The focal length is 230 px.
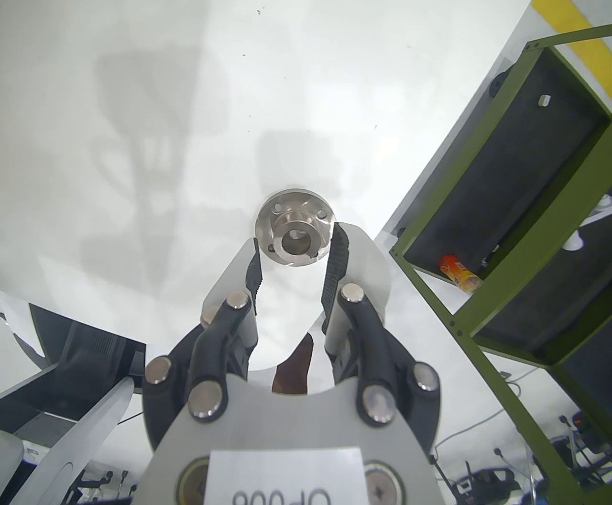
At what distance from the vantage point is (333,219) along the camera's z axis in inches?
5.91

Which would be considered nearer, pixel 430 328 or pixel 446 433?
pixel 430 328

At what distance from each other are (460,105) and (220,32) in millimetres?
139

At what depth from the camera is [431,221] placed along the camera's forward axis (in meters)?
0.701

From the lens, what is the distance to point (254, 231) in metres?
0.165

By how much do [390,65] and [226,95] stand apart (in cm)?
9.2

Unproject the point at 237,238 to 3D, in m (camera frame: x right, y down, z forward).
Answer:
(-0.043, -0.005, 0.168)

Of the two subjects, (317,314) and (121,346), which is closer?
(317,314)

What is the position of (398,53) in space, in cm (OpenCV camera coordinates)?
(5.5, -10.3, 11.5)

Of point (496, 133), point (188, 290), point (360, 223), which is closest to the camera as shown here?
point (360, 223)

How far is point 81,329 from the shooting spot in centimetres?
60.3

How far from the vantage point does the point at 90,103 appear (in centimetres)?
12.6

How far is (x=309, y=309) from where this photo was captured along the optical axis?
19.9 centimetres

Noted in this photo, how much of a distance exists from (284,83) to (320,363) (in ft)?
4.231

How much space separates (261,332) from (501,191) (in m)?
0.841

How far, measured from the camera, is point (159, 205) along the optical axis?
15.7 cm

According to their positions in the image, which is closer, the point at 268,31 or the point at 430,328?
the point at 268,31

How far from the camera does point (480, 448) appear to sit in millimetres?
1775

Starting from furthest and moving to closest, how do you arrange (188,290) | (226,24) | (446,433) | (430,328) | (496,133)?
(446,433) > (430,328) > (496,133) > (188,290) > (226,24)

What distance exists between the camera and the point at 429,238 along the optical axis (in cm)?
73.0

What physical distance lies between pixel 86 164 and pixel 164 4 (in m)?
0.106

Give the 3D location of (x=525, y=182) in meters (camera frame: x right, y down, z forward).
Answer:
(0.712, -0.197, 0.650)

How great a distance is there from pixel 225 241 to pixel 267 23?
0.131 meters
